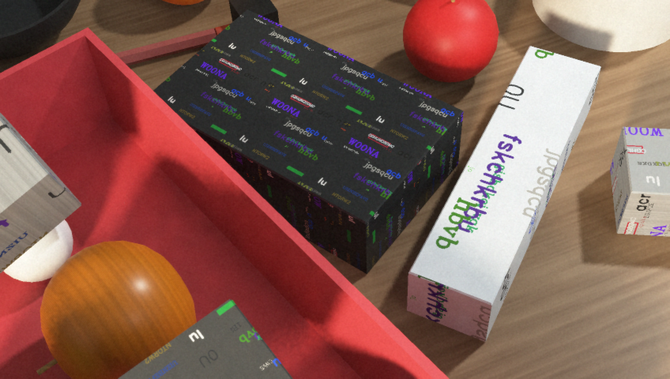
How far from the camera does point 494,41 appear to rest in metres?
0.580

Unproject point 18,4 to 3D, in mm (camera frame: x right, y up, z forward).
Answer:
(-233, 136, 670)

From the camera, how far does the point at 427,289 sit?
472 mm

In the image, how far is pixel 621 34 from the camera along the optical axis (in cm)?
60.6

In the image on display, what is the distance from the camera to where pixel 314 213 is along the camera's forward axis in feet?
1.652

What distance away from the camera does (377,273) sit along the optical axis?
51.5 cm

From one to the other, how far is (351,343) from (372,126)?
131 mm

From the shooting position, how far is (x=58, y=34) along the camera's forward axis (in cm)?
65.3

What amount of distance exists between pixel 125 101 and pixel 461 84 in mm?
218

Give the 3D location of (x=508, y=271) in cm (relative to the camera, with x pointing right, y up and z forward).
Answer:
(9.0, -4.2, 47.1)

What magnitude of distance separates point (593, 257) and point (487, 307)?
0.304 feet

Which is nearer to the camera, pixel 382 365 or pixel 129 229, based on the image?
pixel 382 365

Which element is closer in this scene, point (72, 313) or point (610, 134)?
point (72, 313)

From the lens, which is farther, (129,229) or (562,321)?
(129,229)

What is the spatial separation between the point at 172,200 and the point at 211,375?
241mm

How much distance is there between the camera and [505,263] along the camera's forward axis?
46.9 centimetres

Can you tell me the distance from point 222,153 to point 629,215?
232 mm

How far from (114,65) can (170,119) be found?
0.058m

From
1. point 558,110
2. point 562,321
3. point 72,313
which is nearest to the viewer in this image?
point 72,313

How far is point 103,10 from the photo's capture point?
26.29 inches

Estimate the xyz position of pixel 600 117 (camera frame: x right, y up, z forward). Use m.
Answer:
(0.169, 0.046, 0.582)

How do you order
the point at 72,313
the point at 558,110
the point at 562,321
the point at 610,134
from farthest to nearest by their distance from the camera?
1. the point at 610,134
2. the point at 558,110
3. the point at 562,321
4. the point at 72,313

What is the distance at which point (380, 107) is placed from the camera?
20.76 inches
